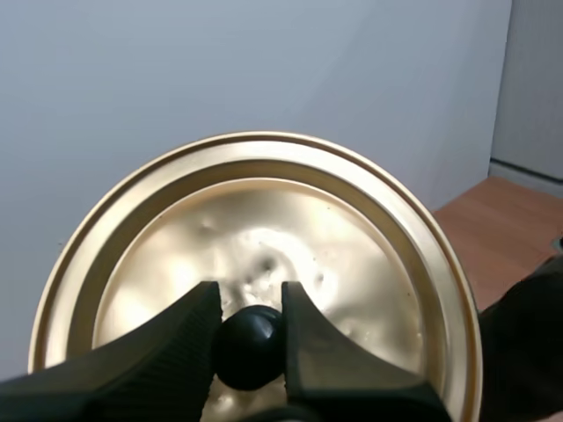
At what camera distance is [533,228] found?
24.29 inches

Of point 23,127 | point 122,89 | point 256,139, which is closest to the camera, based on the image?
point 256,139

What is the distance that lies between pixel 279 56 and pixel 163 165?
0.972 ft

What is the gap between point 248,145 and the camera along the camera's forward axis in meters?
0.15

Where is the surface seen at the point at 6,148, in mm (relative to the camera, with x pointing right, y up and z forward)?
(-240, 53, 289)

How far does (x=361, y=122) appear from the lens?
499 millimetres

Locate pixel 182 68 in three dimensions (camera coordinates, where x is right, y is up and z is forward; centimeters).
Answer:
(-10.7, 14.4, 34.5)

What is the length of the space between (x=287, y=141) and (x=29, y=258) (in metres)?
0.32

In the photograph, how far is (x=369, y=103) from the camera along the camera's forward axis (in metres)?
0.49

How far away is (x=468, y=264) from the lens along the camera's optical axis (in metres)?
0.58

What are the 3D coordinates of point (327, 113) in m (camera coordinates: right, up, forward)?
(0.054, 0.130, 0.461)

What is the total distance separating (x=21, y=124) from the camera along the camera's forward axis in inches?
11.35

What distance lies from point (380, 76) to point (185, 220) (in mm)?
424

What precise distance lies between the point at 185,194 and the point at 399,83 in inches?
17.88

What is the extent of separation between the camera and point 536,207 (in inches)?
25.90

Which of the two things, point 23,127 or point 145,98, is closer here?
point 23,127

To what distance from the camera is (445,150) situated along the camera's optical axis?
2.096ft

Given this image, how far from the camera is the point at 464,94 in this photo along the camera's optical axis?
60.6 cm

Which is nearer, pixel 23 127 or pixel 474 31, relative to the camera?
pixel 23 127

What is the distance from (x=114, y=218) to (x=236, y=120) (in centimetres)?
27.8

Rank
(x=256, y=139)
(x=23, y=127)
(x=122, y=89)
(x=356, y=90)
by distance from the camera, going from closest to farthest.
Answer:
(x=256, y=139), (x=23, y=127), (x=122, y=89), (x=356, y=90)

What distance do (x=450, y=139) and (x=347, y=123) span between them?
0.27 m

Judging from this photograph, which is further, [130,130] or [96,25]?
[130,130]
